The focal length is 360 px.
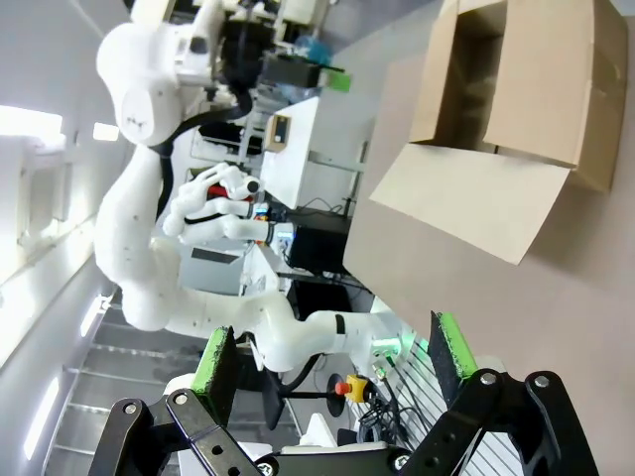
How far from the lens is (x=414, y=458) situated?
2.82 inches

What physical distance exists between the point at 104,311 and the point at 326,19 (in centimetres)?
493.1

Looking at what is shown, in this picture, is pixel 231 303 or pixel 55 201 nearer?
pixel 231 303

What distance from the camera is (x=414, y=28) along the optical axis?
219.2 cm

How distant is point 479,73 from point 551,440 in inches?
26.32

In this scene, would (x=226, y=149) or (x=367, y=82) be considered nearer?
(x=367, y=82)

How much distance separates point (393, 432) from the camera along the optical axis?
86.3 cm

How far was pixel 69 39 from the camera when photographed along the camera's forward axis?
2235mm

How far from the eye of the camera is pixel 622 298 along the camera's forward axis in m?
0.308

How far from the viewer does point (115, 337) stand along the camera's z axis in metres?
4.002

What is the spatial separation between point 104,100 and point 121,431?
435.6 cm

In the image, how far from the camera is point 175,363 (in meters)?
3.962

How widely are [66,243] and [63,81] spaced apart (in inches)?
62.94

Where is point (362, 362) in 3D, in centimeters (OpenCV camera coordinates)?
(11.9, 31.3, 92.7)

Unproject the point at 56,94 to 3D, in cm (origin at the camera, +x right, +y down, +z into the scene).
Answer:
(-223.6, -128.8, 230.7)

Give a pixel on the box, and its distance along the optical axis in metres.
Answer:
[526,94], 0.335 metres

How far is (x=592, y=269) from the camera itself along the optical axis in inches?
14.01

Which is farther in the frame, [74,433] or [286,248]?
[74,433]
